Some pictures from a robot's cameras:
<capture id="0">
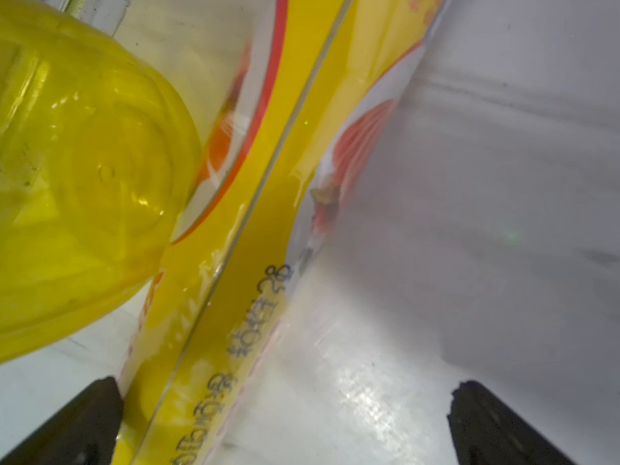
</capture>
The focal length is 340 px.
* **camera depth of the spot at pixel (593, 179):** 3.7 inches
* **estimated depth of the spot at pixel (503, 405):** 3.4 inches
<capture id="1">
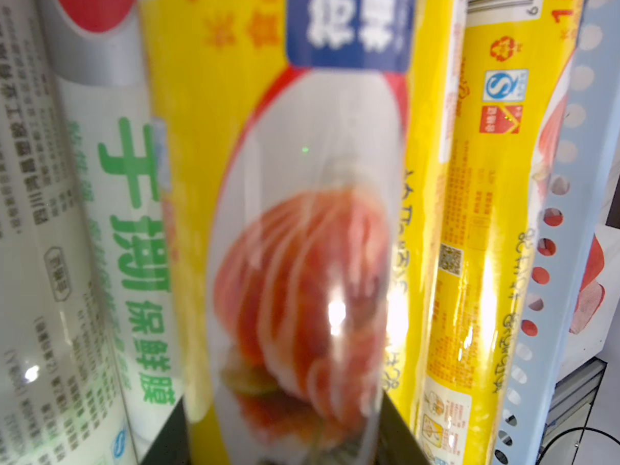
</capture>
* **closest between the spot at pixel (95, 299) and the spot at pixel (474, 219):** the spot at pixel (95, 299)
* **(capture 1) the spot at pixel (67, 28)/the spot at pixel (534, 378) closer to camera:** the spot at pixel (67, 28)
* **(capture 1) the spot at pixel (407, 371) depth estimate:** 4.8 inches
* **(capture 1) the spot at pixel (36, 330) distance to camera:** 3.2 inches
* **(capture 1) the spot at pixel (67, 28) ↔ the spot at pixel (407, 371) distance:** 5.2 inches
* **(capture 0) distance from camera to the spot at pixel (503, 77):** 3.7 inches
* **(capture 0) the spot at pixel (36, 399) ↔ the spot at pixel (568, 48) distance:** 9.7 inches
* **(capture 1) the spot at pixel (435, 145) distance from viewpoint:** 3.9 inches
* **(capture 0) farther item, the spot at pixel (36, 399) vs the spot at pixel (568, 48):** the spot at pixel (36, 399)
